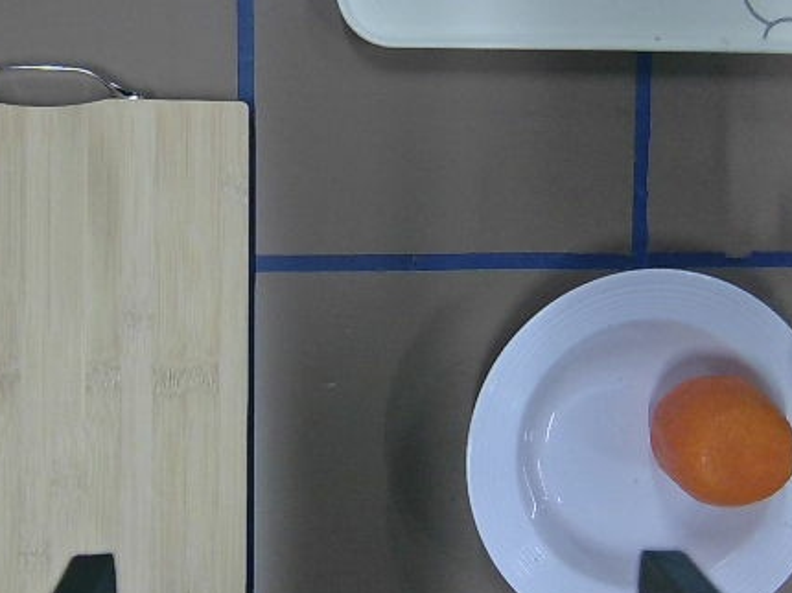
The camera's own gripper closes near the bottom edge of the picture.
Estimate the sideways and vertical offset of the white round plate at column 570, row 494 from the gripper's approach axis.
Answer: Right by 5.9 inches / down by 4.7 inches
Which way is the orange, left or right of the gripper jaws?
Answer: right
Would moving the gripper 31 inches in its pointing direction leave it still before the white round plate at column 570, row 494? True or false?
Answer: False
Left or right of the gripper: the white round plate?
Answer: right
